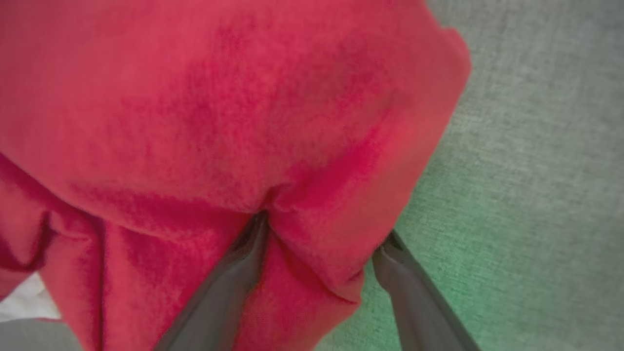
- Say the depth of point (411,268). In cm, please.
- Around 7.2 centimeters.
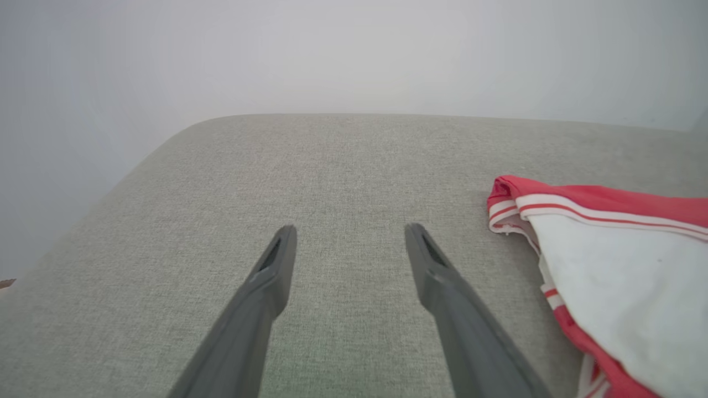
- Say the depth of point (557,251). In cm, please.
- Around 16.5 centimeters.
